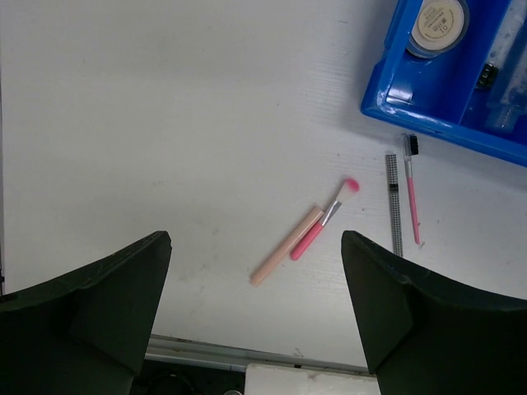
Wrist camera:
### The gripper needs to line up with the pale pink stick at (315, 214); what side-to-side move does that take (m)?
right 0.067 m

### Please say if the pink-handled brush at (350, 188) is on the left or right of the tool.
right

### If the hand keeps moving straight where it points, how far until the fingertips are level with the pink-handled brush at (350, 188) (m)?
0.174 m

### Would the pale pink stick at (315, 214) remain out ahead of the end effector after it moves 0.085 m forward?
yes

